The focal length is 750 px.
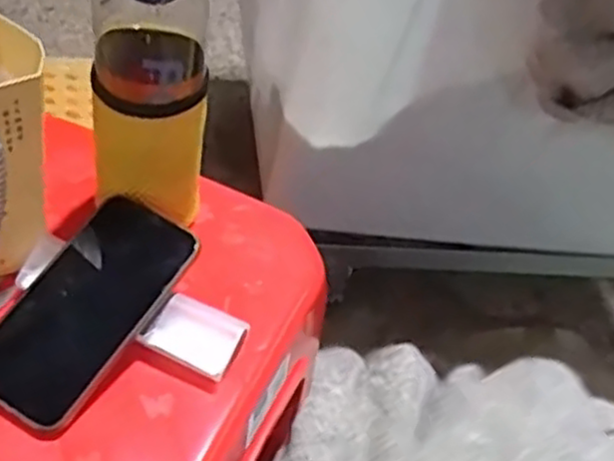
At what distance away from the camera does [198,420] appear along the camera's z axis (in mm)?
450

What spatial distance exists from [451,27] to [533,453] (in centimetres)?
42.7

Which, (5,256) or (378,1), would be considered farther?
(378,1)

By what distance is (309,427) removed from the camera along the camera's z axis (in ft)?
2.01

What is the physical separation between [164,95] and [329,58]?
15.89 inches

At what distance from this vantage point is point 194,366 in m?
0.46

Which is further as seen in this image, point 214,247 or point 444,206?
point 444,206

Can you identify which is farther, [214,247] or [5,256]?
[214,247]

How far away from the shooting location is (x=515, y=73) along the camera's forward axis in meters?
0.83

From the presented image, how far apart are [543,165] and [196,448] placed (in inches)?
25.19

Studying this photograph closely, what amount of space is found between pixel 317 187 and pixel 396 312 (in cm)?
32.4

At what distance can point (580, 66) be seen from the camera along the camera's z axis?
76.1cm

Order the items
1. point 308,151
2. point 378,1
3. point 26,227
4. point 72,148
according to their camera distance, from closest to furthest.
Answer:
point 26,227 < point 72,148 < point 378,1 < point 308,151

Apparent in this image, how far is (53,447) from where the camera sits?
41.3 centimetres

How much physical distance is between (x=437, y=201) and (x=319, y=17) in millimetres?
279

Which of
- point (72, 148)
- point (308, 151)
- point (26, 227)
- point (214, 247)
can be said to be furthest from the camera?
point (308, 151)

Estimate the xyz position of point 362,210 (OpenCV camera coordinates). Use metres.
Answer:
(0.066, -0.022, 0.972)

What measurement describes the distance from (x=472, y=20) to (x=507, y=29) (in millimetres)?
34

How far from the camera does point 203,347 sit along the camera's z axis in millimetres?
466

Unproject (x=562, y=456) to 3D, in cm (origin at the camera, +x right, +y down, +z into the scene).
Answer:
(20.1, 18.0, 60.6)

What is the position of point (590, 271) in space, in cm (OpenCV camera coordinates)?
(39.4, 6.4, 111.9)

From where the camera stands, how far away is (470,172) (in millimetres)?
941

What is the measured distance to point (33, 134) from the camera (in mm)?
436
